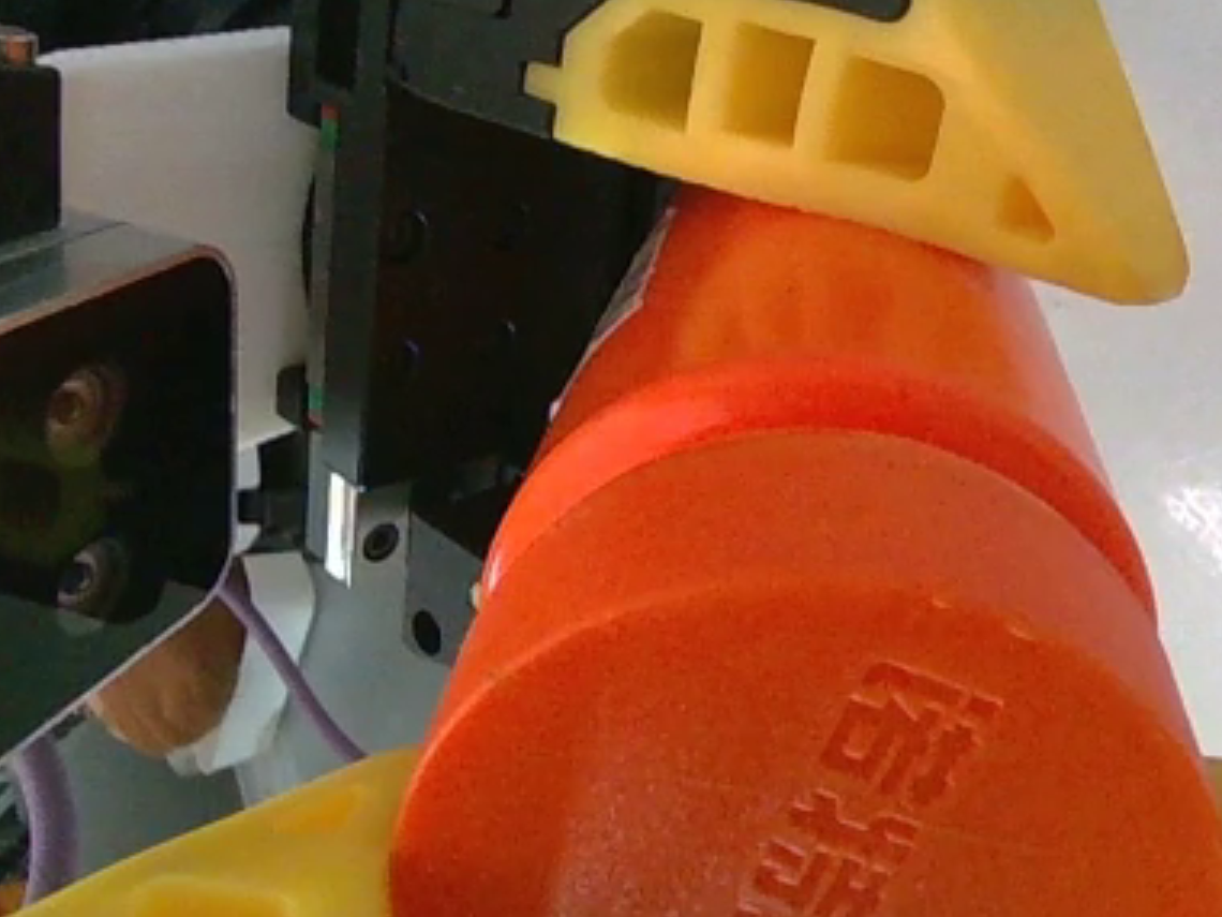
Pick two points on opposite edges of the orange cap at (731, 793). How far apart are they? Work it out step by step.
Real size ≈ 4.4 cm
Edges: (410, 793), (1207, 793)
Size in the image = 1207 − 410 = 797 px
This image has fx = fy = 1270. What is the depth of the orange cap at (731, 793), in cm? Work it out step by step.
Depth = focal length × real size ÷ size in the image = 1270 × 4.4 ÷ 797 = 7.0 cm
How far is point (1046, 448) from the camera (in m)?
0.087
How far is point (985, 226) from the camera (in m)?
0.118
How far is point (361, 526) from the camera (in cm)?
16.5
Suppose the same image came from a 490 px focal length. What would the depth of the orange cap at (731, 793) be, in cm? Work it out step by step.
Depth = focal length × real size ÷ size in the image = 490 × 4.4 ÷ 797 = 2.7 cm
